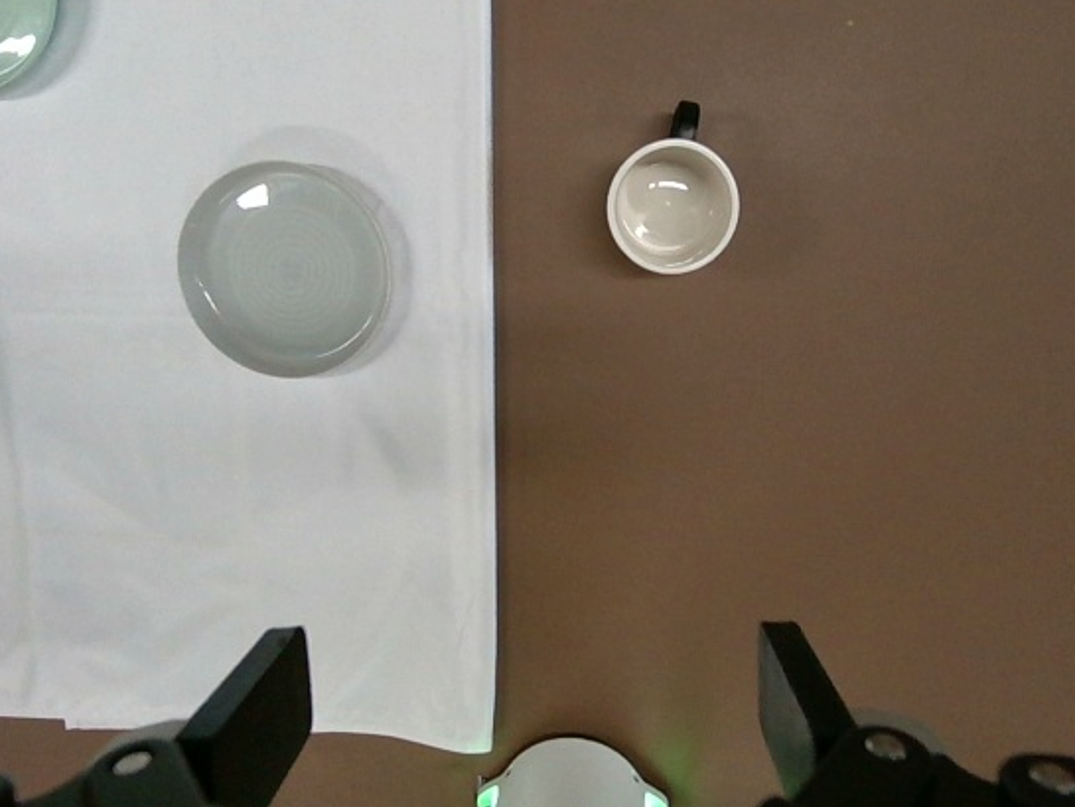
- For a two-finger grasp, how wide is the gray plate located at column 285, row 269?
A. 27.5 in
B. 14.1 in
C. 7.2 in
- C
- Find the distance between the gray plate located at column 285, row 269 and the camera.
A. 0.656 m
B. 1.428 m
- A
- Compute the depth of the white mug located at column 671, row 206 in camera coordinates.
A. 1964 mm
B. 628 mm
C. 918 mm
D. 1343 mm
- B
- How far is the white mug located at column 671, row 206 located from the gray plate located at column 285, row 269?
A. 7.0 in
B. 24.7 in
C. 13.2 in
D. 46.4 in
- C
